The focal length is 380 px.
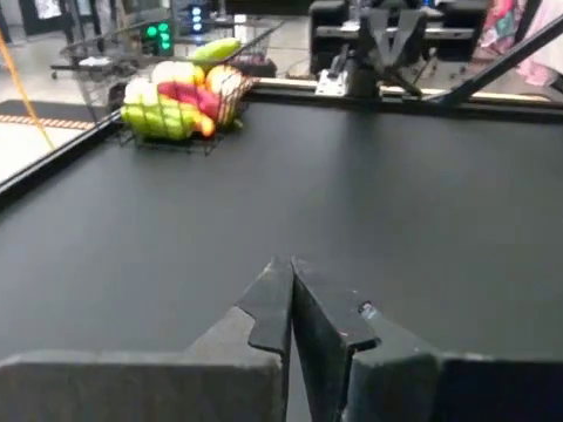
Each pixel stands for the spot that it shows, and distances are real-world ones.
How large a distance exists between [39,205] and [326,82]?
1.811 feet

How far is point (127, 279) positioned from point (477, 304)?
0.270 metres

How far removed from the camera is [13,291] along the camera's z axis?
277mm

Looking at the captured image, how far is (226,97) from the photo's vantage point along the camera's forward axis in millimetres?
563

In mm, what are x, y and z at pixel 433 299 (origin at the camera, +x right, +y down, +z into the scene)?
(114, 67, 294)

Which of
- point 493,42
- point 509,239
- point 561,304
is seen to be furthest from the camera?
point 493,42

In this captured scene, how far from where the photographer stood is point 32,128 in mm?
2771

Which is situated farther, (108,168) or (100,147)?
(100,147)

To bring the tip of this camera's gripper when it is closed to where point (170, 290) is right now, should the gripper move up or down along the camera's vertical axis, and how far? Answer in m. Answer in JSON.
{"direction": "down", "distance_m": 0.041}

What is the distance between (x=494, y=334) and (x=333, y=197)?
7.86 inches

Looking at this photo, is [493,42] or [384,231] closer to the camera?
[384,231]

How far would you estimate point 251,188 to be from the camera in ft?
1.403

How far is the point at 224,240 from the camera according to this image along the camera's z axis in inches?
13.50

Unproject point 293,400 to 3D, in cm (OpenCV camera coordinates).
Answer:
(0.7, 11.0, 21.9)

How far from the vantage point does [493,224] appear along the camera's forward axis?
0.385m

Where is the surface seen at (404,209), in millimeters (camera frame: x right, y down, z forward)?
(126, -2, 403)

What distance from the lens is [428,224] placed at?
1.245 ft

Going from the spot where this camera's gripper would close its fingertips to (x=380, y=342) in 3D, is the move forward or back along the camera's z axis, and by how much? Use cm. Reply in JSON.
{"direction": "back", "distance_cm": 4.8}

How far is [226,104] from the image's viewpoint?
1.849 feet

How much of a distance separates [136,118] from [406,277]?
1.286 feet

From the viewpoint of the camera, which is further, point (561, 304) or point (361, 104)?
point (361, 104)

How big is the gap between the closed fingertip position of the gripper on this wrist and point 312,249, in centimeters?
23.1

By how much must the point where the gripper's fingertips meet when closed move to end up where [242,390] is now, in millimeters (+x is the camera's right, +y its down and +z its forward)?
(-6, -4, -75)

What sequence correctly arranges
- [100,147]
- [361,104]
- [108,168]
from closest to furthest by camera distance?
1. [108,168]
2. [100,147]
3. [361,104]

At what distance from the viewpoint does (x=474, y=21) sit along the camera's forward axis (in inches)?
16.75

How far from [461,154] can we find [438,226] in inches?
7.69

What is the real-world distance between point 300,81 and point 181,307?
0.600m
